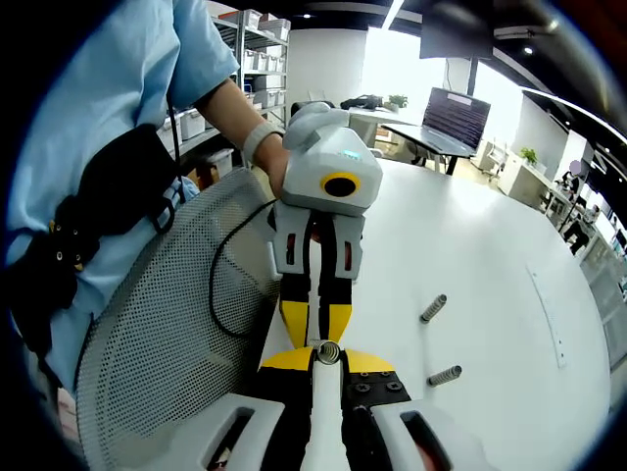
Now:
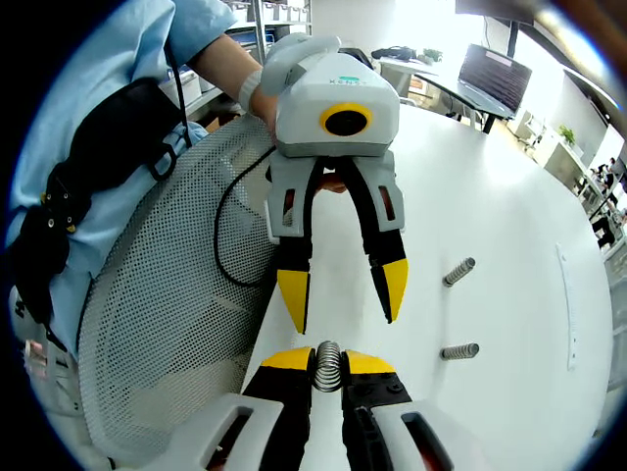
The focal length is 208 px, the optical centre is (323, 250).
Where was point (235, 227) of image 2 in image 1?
[227, 282]
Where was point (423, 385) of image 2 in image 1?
hidden
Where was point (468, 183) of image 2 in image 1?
[435, 227]
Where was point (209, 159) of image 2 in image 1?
[202, 216]
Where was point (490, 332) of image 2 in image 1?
[471, 355]
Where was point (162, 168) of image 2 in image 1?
[162, 221]
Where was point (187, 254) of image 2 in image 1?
[183, 307]
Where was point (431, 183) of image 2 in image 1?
[401, 233]
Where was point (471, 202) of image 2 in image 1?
[439, 244]
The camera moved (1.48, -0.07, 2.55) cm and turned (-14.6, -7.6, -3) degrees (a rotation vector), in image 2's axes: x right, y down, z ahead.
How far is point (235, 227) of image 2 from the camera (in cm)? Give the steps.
Same point in image 1: (227, 282)
Lens distortion: too large to triangulate
Estimated depth ≈ 23.2 cm
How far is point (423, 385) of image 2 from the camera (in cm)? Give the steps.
Same point in image 1: hidden, so can't triangulate
Estimated depth ≈ 17.5 cm
